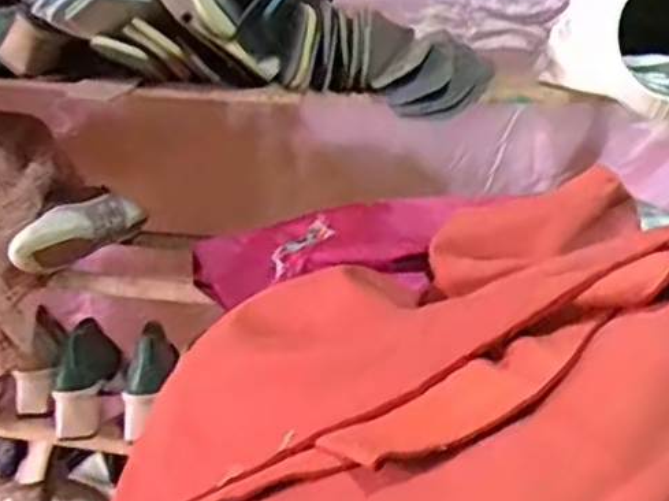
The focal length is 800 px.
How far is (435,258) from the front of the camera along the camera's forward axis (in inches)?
24.03

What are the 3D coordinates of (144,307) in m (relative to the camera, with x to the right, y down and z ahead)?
(-0.308, 0.092, 1.310)

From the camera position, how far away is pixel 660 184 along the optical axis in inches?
48.04

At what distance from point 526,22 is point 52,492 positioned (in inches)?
37.39

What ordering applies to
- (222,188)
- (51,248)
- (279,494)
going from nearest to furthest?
(279,494), (51,248), (222,188)

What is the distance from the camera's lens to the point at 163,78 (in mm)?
886

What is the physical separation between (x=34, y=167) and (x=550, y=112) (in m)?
0.741

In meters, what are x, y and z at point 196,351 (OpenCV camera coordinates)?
(-0.123, 0.090, 0.721)

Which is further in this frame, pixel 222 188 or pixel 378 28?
pixel 222 188

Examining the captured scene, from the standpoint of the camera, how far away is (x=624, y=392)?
0.473 meters

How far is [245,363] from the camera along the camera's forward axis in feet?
2.047

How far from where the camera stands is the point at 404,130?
129.2 cm

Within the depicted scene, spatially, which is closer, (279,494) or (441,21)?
(279,494)

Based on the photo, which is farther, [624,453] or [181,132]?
[181,132]

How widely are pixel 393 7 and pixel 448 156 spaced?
0.834 ft

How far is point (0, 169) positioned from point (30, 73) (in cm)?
11.5

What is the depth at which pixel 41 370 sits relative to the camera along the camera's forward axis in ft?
3.394

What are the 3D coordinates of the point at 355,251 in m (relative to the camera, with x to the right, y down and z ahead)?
(0.018, 0.001, 0.715)

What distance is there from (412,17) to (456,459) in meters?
0.823

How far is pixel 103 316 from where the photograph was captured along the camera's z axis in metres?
1.291

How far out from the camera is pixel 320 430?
0.538 metres

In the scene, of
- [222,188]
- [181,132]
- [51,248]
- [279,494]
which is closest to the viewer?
[279,494]

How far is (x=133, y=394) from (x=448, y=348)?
565 millimetres
